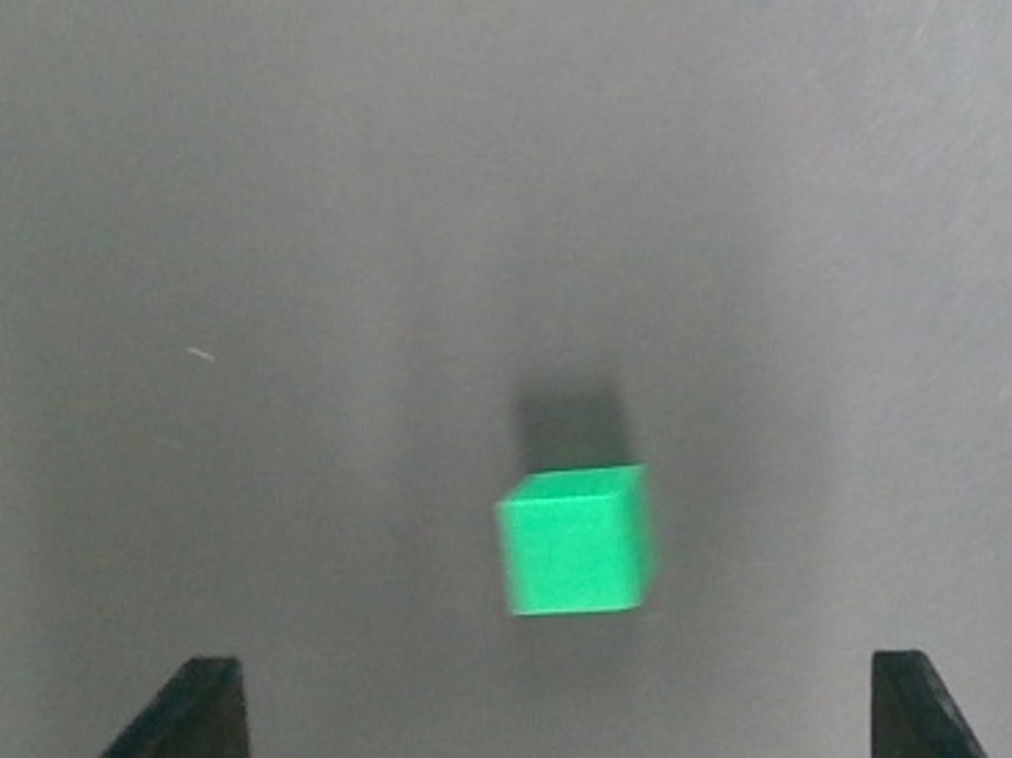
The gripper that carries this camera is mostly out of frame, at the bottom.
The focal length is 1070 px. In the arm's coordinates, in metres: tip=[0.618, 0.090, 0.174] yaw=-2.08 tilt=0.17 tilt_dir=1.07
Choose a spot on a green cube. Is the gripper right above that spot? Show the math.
Green cube: at (572, 541)
Spot straight below the gripper: (694, 463)
Error right in the image ≈ -0.032 m
Error up in the image ≈ -0.016 m
Image right, in the arm's axes = (cos(yaw), sin(yaw)) = (cos(-2.08), sin(-2.08)) = (-0.487, -0.873)
Image up, in the arm's axes = (-sin(yaw), cos(yaw)) = (0.873, -0.487)
Move = error right · image right + error up · image up = -0.032 · (-0.487, -0.873) + (-0.016) · (0.873, -0.487) = (0.002, 0.036) m
Goal = tip + move = (0.618, 0.090) + (0.002, 0.036) = (0.620, 0.126) m
Distance to move = √(0.002² + 0.036²) = 0.036 m
Lined up (within 0.02 m)? 0.036 ≥ 0.02, so no
